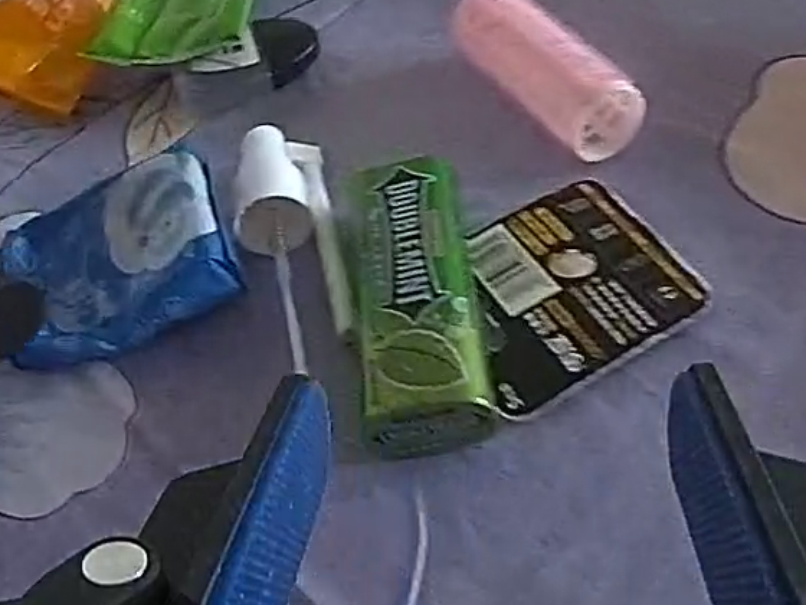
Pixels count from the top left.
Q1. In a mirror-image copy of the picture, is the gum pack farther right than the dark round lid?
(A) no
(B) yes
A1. (A)

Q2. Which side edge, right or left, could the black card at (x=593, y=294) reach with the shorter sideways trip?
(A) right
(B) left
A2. (A)

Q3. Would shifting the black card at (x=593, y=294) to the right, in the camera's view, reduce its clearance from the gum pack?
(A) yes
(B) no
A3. (B)

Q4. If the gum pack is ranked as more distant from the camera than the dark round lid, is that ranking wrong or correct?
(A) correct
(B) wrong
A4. (B)

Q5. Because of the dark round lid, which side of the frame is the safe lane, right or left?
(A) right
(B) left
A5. (A)

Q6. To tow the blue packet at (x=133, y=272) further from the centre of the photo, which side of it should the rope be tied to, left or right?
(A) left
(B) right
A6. (A)

